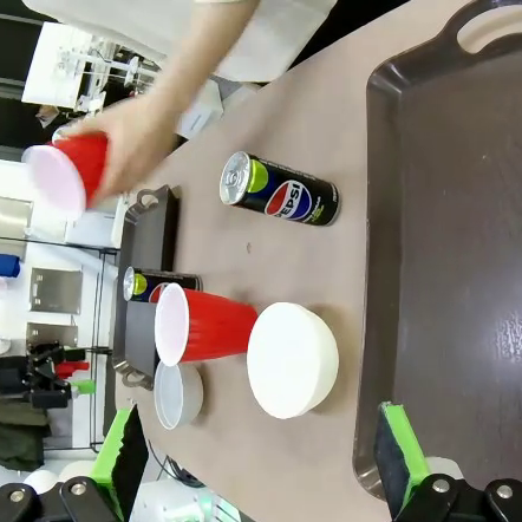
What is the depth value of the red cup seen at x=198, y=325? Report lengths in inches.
18.3
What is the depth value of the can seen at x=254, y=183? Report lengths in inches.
14.4
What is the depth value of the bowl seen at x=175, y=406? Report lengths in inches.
24.5
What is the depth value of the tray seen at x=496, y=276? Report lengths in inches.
10.8
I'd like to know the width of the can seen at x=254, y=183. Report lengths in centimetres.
4.5
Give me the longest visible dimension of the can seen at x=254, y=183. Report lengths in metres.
0.120
